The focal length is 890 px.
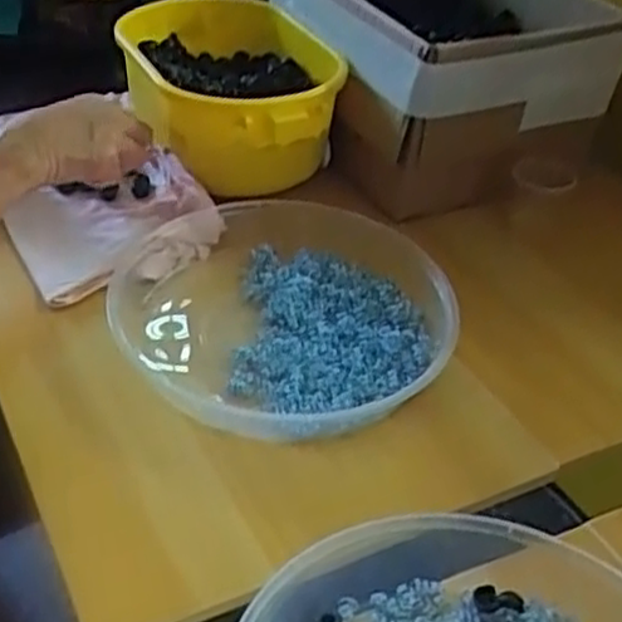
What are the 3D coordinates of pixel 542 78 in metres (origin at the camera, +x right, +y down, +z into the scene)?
(0.176, -0.179, 0.709)

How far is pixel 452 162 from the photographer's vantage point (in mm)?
722

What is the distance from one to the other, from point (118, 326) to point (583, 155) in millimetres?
406

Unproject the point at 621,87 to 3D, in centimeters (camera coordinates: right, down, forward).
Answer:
(25.7, -18.7, 77.7)

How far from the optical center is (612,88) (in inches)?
30.40

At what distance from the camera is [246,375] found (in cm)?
58.6

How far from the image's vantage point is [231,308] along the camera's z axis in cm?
64.3

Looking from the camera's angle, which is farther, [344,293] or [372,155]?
[372,155]

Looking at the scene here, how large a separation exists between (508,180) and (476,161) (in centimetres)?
3.3

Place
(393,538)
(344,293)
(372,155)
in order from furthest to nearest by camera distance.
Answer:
(372,155) > (344,293) > (393,538)

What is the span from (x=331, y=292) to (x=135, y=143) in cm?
18.9

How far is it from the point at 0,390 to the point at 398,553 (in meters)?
0.281

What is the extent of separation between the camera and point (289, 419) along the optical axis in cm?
54.0

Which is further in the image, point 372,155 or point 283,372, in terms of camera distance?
point 372,155

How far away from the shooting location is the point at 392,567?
48.4 cm

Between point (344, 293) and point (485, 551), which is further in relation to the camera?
point (344, 293)

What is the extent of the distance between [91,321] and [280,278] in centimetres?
14.1

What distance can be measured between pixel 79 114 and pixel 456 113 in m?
0.286

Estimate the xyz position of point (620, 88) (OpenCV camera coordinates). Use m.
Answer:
(0.256, -0.186, 0.776)

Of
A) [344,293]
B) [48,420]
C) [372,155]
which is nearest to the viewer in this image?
[48,420]

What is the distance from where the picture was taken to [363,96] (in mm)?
725

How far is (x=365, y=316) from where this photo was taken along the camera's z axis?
2.061ft

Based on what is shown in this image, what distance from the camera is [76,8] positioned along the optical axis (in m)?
1.795
